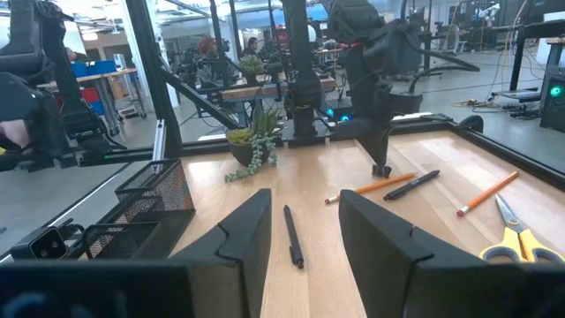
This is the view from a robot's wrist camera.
How far forward until the jaws are level with the scissors at 518,235? No need to be exact. Reply in plain English. Answer: About 18 cm, forward only.
hmm, the scissors at 518,235... left of my hand or right? Reply in plain English. Answer: From what I can see, right.
How far do I need to slide sideways to line up with the black pen at 403,190? No need to be exact. Reply in plain English. Answer: 18 cm to the right, approximately.
How far is the scissors at 518,235 displaced vertically from the end effector's aim, in the end effector frame? No need to be exact. Reply in plain English. Answer: You need 14 cm down.
How far in the gripper's pointing direction does the black pen at 403,190 lie beyond the fingertips? No need to be exact. Reply in plain English. Answer: 32 cm more.
